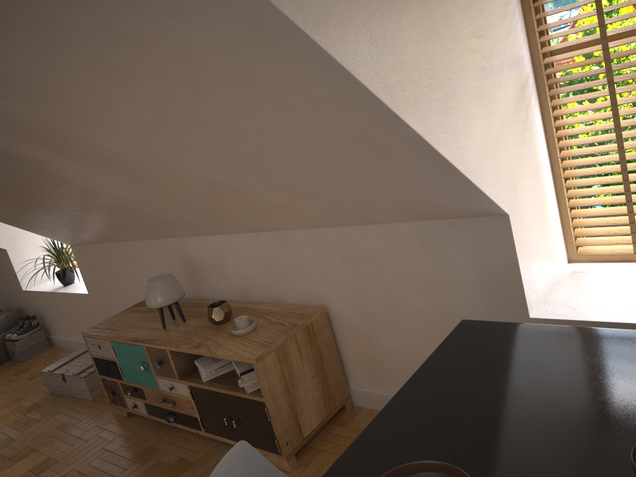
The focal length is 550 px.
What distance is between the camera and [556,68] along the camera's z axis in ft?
8.16

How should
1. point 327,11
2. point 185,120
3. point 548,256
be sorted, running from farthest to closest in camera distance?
1. point 548,256
2. point 185,120
3. point 327,11

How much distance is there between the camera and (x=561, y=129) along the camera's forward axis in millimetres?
2624

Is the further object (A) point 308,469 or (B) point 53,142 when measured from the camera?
(A) point 308,469

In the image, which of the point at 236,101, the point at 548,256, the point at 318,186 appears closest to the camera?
the point at 236,101

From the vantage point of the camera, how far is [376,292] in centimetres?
281

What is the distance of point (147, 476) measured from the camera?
3044mm

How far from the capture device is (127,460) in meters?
3.26

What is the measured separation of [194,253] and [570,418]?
2833mm

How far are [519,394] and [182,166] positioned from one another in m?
1.65

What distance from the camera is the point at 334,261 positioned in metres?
2.92

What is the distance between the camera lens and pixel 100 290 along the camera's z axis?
15.5 feet

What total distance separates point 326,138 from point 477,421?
102 cm

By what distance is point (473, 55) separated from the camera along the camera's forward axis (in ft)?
6.84

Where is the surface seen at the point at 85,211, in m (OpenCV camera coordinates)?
(-1.49, -0.02, 3.52)

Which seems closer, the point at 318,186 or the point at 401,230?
the point at 318,186

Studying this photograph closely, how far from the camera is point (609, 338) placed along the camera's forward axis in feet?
4.86

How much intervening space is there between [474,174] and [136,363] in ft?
8.00

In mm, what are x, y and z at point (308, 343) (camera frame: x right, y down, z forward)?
(-48, 683, 2923)

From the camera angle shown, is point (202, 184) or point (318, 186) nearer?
point (318, 186)

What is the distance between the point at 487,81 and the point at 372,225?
34.2 inches

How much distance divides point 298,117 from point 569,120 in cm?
143

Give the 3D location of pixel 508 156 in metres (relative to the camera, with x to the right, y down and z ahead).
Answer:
(0.79, -0.24, 2.28)
